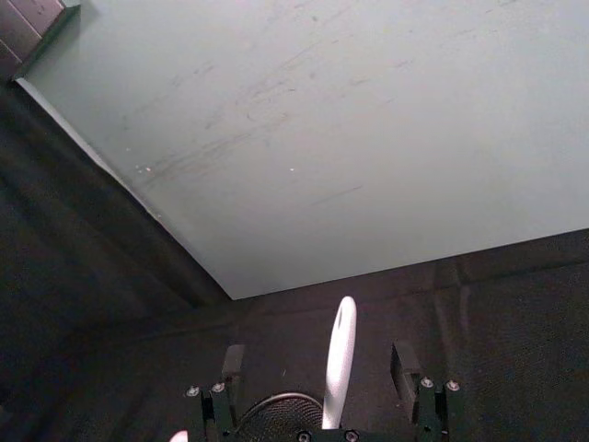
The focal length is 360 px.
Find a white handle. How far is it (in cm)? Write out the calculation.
Pixel: (340, 356)
Edges: (328, 361), (351, 364)
Size in the image = √((351 - 328)² + (364 - 361)²) = 23 px
Actual size ≈ 1.0 cm
Distance from the camera = focal length × actual size / size in the image = 360 × 1.0 / 23 = 15.7 cm
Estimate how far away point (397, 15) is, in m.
0.520
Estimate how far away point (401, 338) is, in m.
0.343
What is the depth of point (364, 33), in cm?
54.6
